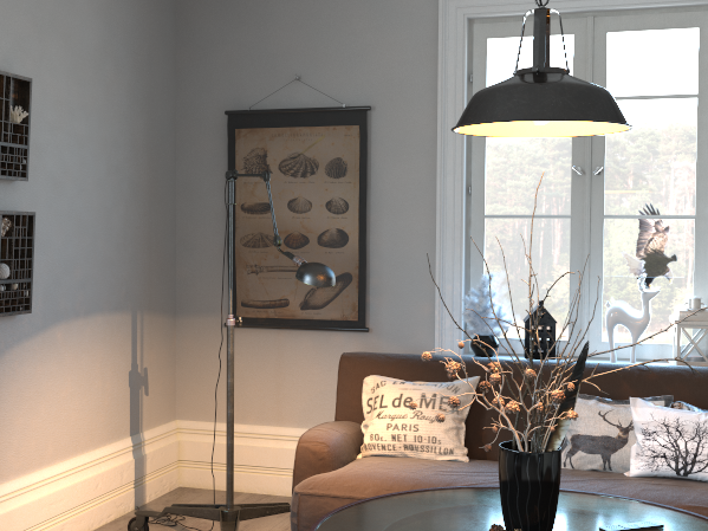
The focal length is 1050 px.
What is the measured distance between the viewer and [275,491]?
5.46 m

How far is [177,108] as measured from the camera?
5.60 meters

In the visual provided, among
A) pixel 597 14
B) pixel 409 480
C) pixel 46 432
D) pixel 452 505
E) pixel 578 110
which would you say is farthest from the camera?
pixel 597 14

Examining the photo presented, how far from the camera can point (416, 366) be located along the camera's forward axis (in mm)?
4655

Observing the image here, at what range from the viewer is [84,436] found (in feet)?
15.6

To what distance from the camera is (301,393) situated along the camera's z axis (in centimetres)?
544

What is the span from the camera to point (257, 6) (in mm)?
5461

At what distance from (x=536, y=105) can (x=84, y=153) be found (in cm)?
259

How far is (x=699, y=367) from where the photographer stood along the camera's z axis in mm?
4391

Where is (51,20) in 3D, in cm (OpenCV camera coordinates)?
(-129, -105, 446)

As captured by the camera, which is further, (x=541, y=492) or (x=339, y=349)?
(x=339, y=349)

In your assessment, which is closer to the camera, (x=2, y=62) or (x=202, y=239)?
(x=2, y=62)

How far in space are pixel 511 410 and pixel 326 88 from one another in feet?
9.18

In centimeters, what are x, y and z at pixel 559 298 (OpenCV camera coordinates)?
(99, 16, 510)

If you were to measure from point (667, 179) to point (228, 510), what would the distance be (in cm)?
252

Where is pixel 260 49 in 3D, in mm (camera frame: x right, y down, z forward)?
(-488, -1127, 5462)

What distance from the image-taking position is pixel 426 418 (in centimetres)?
439

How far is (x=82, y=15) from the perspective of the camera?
469 cm

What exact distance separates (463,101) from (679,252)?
1.25 metres

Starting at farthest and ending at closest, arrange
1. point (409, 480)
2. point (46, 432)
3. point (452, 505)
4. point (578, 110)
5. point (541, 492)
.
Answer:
point (46, 432), point (409, 480), point (452, 505), point (541, 492), point (578, 110)

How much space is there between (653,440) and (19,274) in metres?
2.57

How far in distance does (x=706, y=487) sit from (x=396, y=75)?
249 centimetres

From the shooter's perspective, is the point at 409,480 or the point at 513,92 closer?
the point at 513,92
